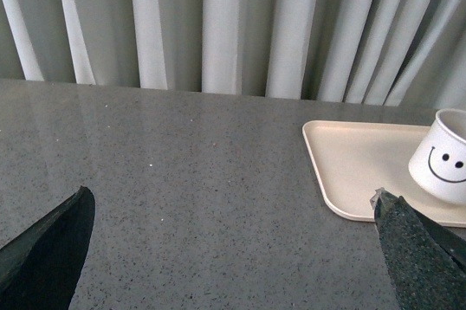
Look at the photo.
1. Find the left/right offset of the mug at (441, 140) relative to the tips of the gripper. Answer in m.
0.274 m right
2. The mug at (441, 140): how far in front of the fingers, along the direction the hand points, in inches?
10.3 in
